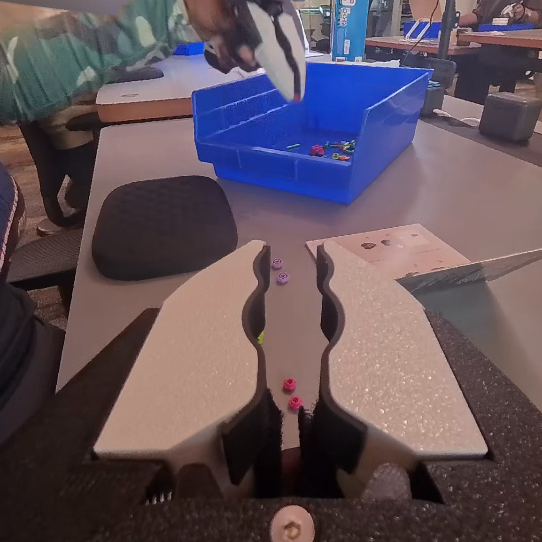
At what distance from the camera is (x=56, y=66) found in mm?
446

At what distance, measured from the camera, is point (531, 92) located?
3.064m

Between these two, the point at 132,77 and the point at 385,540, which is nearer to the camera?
the point at 385,540

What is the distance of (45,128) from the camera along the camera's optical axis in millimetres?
1054

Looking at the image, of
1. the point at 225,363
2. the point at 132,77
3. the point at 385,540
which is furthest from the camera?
the point at 132,77

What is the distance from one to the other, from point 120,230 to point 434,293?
0.276 metres

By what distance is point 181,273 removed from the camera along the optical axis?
1.063 ft

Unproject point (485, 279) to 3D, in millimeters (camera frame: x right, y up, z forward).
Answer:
(164, -6, 274)

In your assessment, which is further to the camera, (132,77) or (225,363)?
(132,77)

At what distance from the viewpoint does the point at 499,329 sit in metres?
0.246

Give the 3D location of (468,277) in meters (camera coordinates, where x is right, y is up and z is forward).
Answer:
(0.140, -0.004, 0.255)

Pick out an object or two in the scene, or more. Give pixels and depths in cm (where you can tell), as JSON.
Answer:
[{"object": "blue bin", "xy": [380, 160]}, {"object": "grey table", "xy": [458, 204], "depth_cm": 40.2}]

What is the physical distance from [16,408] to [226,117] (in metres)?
0.389

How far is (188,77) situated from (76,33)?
1.984 feet

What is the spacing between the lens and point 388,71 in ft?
1.838

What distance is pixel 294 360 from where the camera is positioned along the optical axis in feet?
0.780

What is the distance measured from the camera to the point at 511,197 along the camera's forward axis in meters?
0.408

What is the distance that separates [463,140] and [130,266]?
1.787 feet
